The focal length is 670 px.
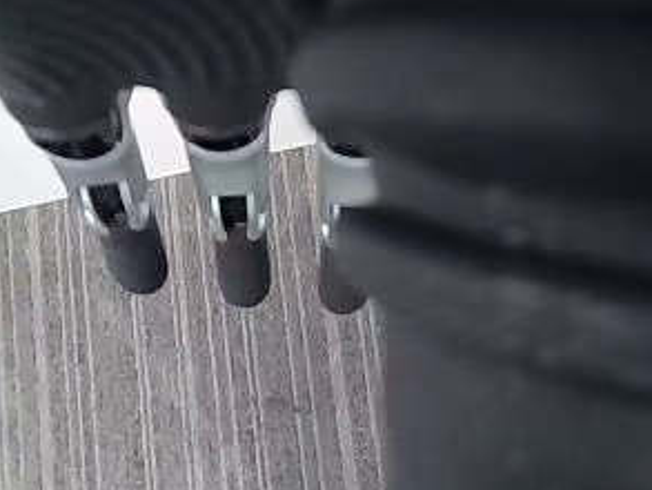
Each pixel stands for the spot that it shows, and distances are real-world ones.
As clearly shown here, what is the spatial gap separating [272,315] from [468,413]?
53.5 centimetres

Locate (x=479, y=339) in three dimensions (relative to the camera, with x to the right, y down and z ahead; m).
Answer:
(0.017, 0.010, 0.071)

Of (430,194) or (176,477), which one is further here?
(176,477)

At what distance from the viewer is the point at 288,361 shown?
23.04 inches

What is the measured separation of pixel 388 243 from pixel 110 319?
0.60 m

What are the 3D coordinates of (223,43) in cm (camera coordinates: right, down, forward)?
(-1.2, -2.3, 8.8)

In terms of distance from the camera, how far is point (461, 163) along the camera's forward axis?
0.227 ft

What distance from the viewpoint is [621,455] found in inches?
2.77

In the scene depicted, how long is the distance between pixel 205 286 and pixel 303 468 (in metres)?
0.19

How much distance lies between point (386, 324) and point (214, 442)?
0.53m

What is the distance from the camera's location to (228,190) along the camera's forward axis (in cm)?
16.2

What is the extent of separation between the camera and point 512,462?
0.07 metres

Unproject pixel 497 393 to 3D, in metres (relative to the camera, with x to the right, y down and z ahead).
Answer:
(0.019, 0.016, 0.072)

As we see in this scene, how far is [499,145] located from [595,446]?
0.111ft

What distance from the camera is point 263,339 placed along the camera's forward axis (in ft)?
1.96

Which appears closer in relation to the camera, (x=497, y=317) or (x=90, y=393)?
(x=497, y=317)

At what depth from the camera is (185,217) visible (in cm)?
66.0

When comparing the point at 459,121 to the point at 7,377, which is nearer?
the point at 459,121

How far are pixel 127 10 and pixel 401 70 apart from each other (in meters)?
0.04

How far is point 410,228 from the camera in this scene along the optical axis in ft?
0.23

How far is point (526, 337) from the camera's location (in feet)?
0.23
